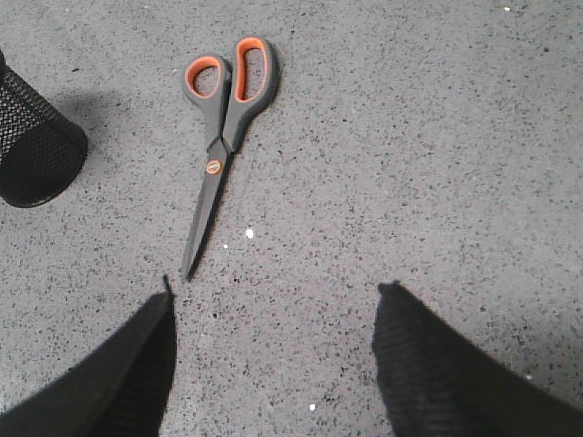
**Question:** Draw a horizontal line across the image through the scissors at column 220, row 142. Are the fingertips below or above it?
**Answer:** In the image, the fingertips are below the scissors at column 220, row 142.

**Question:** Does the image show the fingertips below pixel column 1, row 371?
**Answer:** No.

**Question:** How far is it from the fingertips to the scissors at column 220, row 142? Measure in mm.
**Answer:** Looks like 247 mm.

